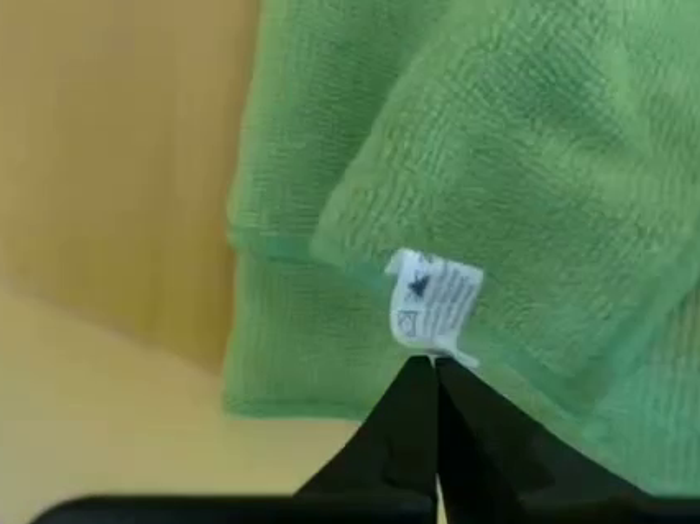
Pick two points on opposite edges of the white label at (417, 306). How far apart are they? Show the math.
True size ≈ 1.6 cm
Edges: (389, 305), (470, 310)
Apparent size = √((470 - 389)² + (310 - 305)²) = 81 px
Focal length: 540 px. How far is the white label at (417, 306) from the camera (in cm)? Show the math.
Distance from the camera = focal length × true size / apparent size = 540 × 1.6 / 81 = 10.7 cm
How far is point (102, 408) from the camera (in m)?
0.14
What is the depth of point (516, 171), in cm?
10.5
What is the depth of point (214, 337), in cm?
14.7
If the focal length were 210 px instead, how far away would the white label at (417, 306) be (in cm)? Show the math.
Distance from the camera = focal length × true size / apparent size = 210 × 1.6 / 81 = 4.1 cm
